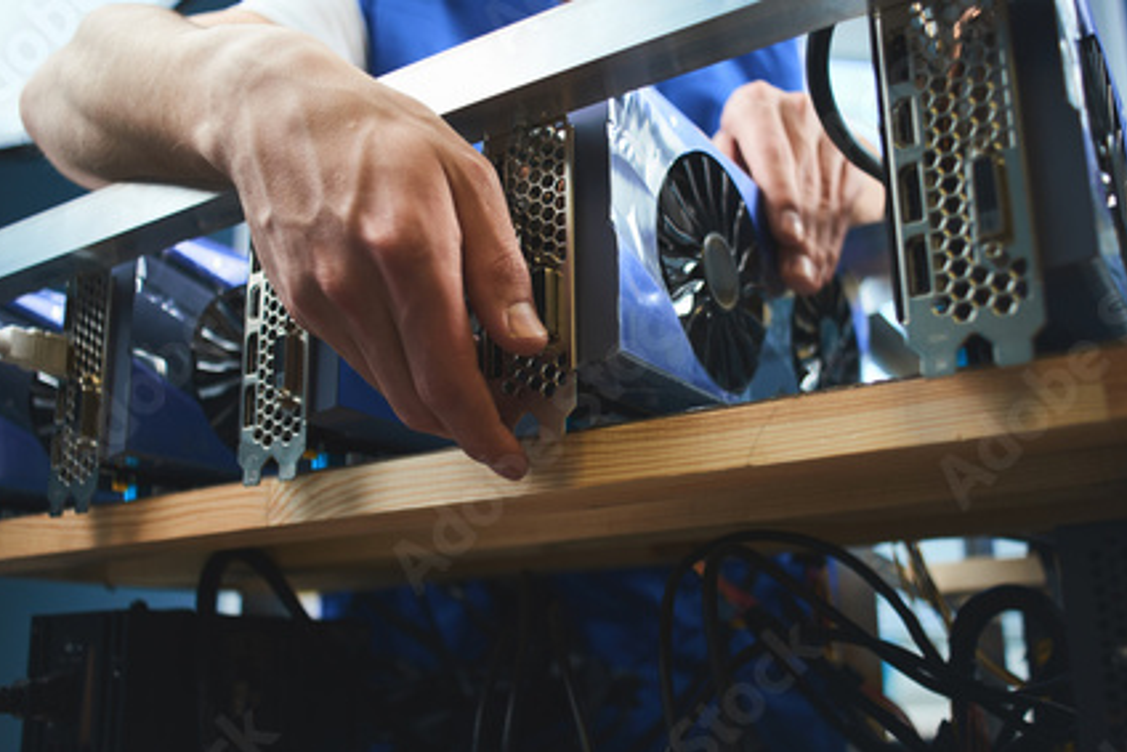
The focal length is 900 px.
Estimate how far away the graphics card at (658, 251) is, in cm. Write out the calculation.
Endpoints: (646, 87), (656, 415)
Real size: about 18.8 cm
Apparent size = sqrt((656 - 646)^2 + (415 - 87)^2) = 328 px
Depth = focal length * real size / apparent size = 900 * 18.8 / 328 = 51.6 cm
